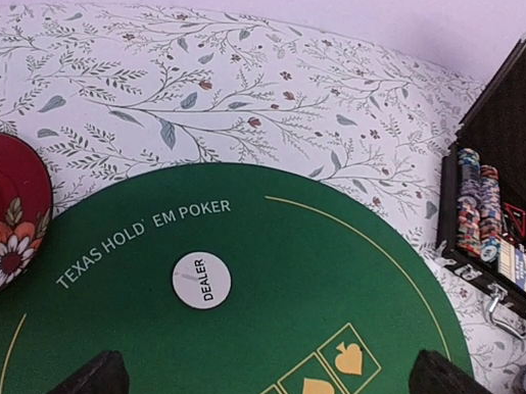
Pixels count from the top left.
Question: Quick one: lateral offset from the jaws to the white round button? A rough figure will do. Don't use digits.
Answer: Two inches to the left

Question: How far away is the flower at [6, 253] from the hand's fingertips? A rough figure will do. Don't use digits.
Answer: Nine inches

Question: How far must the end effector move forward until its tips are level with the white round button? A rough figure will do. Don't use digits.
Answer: Six inches

